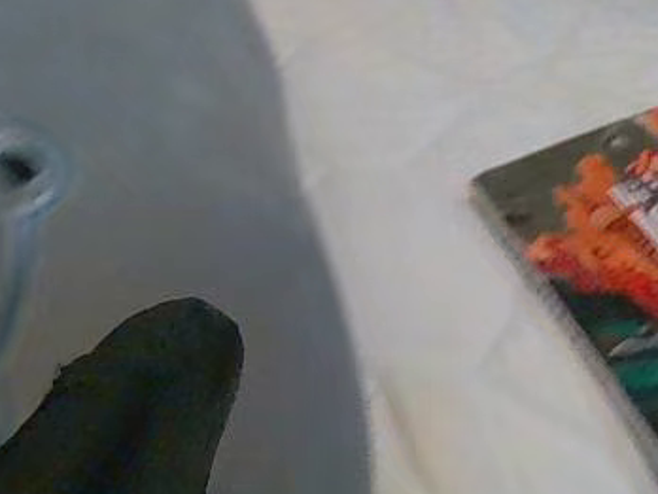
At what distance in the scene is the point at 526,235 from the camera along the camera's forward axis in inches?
13.49

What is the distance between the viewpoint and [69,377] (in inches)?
3.25

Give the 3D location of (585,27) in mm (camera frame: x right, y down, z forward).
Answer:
(160, -137, 476)

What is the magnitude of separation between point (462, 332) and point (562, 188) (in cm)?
9.3

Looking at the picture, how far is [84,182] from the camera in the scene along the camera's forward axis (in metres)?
0.17

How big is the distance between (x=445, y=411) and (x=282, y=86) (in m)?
0.24

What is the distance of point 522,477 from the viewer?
26.9 centimetres

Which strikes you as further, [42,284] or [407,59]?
[407,59]

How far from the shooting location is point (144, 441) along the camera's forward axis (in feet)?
0.24

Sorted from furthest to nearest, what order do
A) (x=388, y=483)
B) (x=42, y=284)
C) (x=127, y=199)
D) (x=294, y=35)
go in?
1. (x=294, y=35)
2. (x=388, y=483)
3. (x=127, y=199)
4. (x=42, y=284)

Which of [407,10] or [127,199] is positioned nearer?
[127,199]

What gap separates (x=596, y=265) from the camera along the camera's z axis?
0.33 meters

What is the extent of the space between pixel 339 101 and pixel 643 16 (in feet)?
0.68

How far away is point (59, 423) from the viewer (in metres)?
0.07

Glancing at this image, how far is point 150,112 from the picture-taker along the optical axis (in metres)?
0.20

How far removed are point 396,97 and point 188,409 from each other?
37.3cm

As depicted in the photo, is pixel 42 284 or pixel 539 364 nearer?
pixel 42 284

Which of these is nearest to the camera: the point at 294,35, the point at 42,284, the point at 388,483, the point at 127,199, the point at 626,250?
the point at 42,284

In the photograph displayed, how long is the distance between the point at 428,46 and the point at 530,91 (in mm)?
76

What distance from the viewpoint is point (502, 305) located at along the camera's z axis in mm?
325

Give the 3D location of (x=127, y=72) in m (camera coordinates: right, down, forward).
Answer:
(-0.051, -0.044, 0.209)

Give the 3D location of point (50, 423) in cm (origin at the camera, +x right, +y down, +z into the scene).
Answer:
(-2.5, 1.6, 7.3)

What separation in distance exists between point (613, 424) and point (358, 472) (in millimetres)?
97
